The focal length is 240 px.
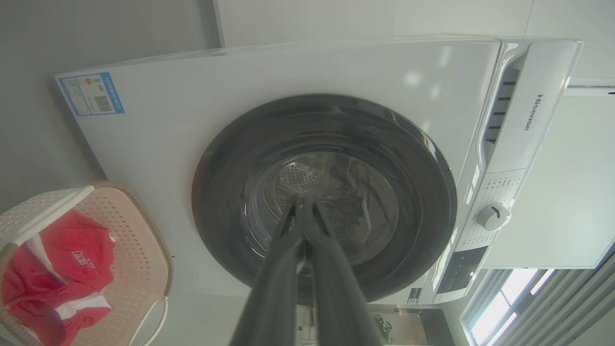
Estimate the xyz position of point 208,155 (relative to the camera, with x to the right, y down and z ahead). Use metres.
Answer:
(-0.164, -0.048, 0.391)

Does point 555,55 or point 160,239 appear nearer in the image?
point 555,55

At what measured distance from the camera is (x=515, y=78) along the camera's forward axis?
0.319 meters

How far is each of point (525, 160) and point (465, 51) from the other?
226 millimetres

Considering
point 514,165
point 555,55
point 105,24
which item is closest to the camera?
point 555,55

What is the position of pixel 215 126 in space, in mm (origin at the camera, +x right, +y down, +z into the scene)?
(-155, -97, 394)

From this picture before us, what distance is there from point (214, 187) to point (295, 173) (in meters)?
0.152

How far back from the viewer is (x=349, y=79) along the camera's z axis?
0.338 metres

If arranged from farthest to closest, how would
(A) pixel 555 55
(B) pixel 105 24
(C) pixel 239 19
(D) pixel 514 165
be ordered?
(C) pixel 239 19 > (B) pixel 105 24 > (D) pixel 514 165 > (A) pixel 555 55

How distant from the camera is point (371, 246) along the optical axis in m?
0.500

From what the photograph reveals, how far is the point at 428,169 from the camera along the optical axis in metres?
0.357

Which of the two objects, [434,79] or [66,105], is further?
[66,105]

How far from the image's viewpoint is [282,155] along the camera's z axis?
40.5 cm

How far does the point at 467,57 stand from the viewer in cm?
31.0

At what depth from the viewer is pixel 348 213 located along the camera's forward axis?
19.46 inches

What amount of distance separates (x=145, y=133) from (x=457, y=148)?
54.1 cm

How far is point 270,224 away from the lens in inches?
20.43

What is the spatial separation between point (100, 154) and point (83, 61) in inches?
7.90

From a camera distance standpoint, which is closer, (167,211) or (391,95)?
(391,95)

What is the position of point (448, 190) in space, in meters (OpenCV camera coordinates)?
(0.222, 0.009, 0.361)

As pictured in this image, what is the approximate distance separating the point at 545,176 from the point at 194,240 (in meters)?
0.766

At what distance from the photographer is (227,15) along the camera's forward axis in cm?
89.9

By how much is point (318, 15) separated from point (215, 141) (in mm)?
761
